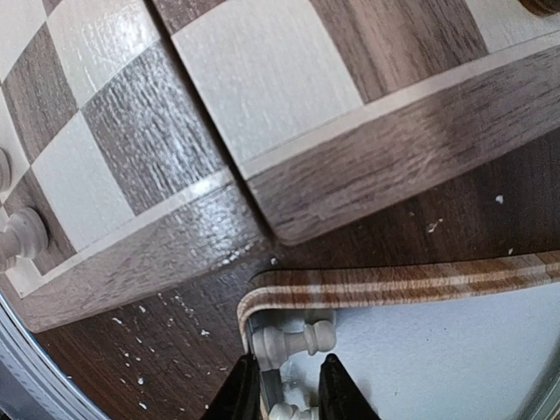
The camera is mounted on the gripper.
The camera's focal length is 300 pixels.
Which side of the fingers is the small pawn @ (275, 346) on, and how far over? Left by 0.5 centimetres.
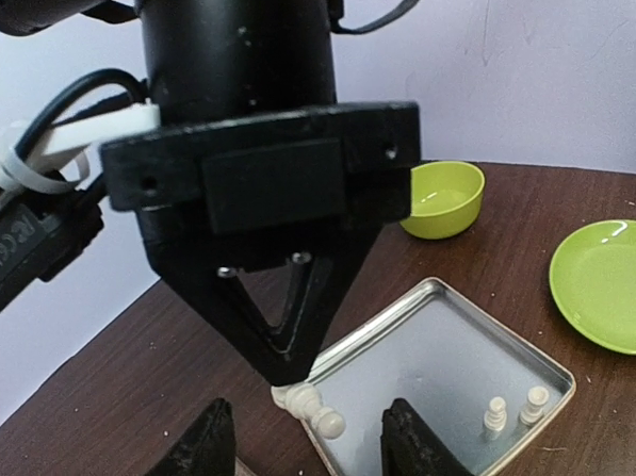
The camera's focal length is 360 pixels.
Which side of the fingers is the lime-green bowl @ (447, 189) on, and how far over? Right by 16.9 centimetres.
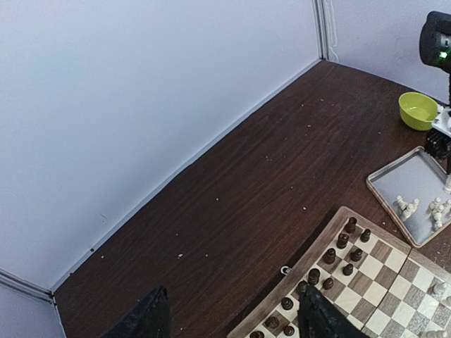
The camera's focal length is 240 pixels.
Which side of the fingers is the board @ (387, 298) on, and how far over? Right by 22.2 centimetres.
